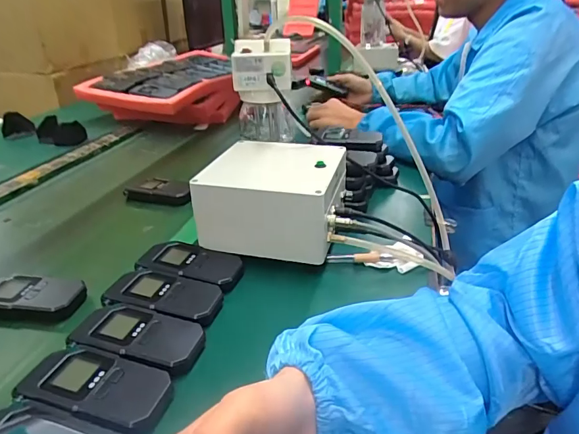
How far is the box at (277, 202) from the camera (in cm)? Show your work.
Endpoints: (189, 189), (344, 189)
Physical span ≈ 20.5 cm
Span in pixels = 344 − 189 = 155 px
Focal length ≈ 420 px
Depth = focal length × physical span ÷ span in pixels = 420 × 20.5 ÷ 155 = 55.5 cm
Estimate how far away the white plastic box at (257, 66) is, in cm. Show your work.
Endpoints: (261, 39), (261, 103)
Physical span ≈ 9.4 cm
Span in pixels = 103 − 39 = 64 px
Depth = focal length × physical span ÷ span in pixels = 420 × 9.4 ÷ 64 = 61.7 cm
